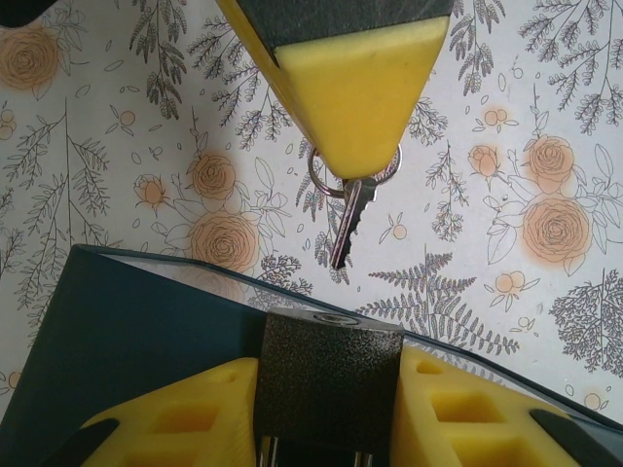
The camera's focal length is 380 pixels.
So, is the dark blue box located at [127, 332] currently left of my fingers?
yes
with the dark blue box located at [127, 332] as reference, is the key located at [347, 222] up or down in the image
up
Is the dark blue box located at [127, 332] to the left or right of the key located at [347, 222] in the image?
left
